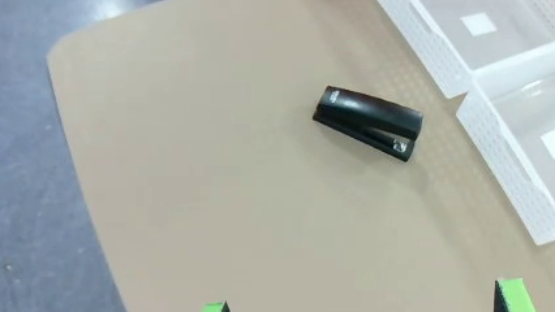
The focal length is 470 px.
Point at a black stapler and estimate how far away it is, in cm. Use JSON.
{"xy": [384, 125], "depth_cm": 49.6}
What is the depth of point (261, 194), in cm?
48.9
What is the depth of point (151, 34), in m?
0.545
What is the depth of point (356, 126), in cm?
52.3
